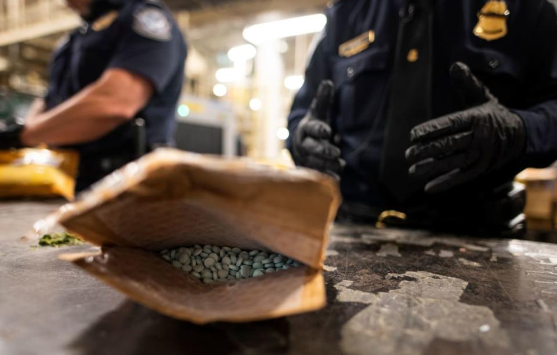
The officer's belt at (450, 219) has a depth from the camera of 53.9 centimetres.
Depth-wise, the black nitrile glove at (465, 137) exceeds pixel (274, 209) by 19.5 centimetres.
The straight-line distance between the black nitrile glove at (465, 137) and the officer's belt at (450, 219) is 16.3 centimetres.
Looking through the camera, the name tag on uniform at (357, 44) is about 59.8 centimetres away.
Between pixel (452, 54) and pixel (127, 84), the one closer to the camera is pixel (452, 54).
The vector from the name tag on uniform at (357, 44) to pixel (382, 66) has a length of 6.6 centimetres.
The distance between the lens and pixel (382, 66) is 56.3 centimetres.
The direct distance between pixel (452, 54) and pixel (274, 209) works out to 41.8 centimetres.
